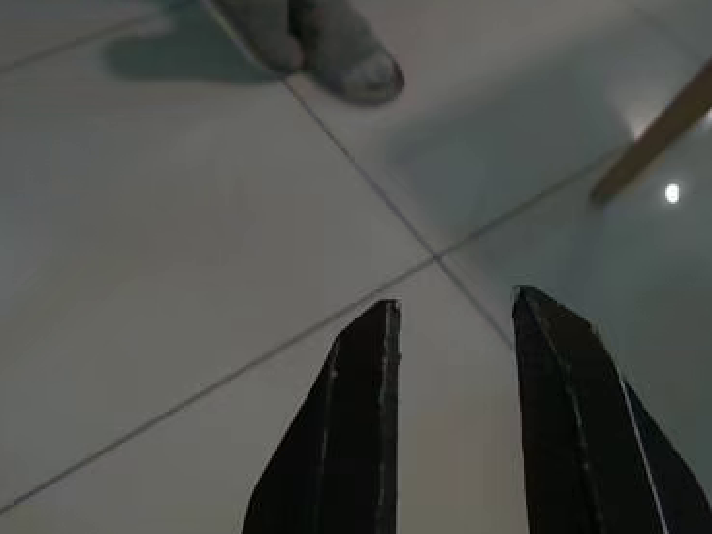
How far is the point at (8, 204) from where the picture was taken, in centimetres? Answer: 93.1 centimetres
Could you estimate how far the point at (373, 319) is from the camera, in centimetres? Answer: 10.0 centimetres
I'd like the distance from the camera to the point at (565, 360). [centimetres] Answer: 8.5 centimetres
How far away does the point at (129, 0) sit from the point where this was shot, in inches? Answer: 43.7 inches
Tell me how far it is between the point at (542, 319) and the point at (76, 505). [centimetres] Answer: 78.3 centimetres
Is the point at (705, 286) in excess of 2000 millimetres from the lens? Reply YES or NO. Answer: NO
